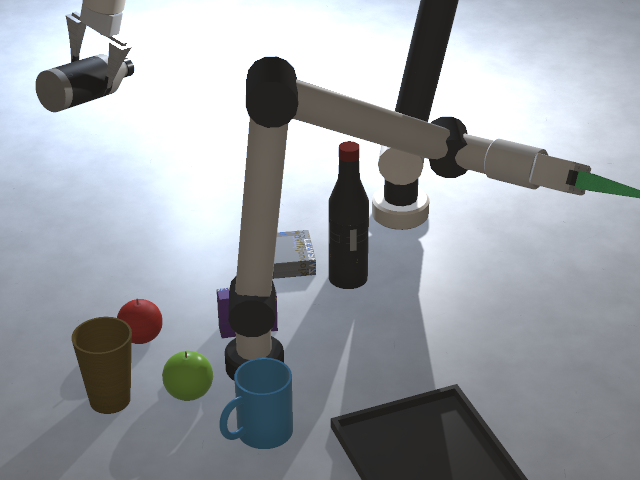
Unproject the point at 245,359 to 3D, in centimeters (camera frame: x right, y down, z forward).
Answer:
(-10.1, 16.2, 173.4)

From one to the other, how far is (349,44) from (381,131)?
3.310 ft

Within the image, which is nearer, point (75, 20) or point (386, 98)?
point (75, 20)

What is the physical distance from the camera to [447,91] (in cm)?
245.1

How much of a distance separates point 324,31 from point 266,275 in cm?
112.9

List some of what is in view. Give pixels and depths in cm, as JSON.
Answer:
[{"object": "box", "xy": [294, 255], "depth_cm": 194.9}]

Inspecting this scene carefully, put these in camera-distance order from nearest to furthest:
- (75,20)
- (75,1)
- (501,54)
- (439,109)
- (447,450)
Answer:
(447,450) → (75,20) → (439,109) → (501,54) → (75,1)

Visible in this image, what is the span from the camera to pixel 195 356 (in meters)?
1.699

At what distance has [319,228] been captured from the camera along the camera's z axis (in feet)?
6.763

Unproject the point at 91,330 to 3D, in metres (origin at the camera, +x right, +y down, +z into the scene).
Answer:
(-0.302, 0.120, 1.688)

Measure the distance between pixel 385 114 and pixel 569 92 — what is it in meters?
0.892

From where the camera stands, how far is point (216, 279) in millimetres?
1947

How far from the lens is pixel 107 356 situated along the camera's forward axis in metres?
1.629

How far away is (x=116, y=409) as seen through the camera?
5.562ft

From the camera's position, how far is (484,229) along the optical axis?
2056mm

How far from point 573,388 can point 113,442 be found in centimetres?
62.1

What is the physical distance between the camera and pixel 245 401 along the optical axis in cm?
160.3

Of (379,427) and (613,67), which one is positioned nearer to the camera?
(379,427)
